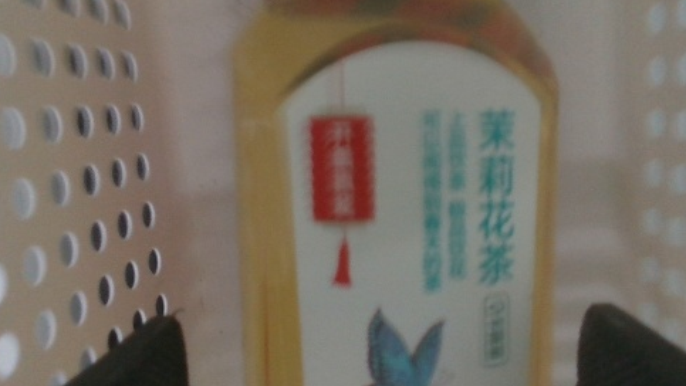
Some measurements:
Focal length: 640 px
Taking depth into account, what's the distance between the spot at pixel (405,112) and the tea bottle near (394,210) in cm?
~2.1 cm.
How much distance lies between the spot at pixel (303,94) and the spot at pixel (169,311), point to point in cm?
~9.2 cm.
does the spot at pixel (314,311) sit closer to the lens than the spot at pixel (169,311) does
Yes.
